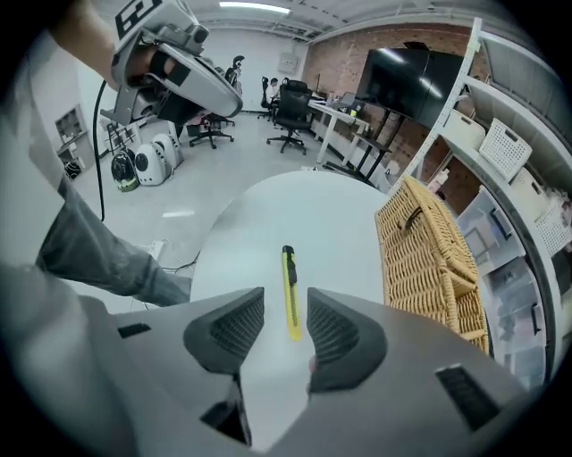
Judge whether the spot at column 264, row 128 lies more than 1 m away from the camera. Yes.
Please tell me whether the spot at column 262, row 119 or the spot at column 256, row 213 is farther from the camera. The spot at column 262, row 119 is more distant.
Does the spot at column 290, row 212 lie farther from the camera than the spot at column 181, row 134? No.
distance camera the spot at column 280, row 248 Estimated at 0.169 m.
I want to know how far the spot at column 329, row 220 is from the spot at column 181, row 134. My estimate is 3.352 m.
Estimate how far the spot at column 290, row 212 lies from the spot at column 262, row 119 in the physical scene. Estimated: 4.402 m.
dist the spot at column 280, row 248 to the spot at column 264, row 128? Roughly 3.323 m in a straight line.
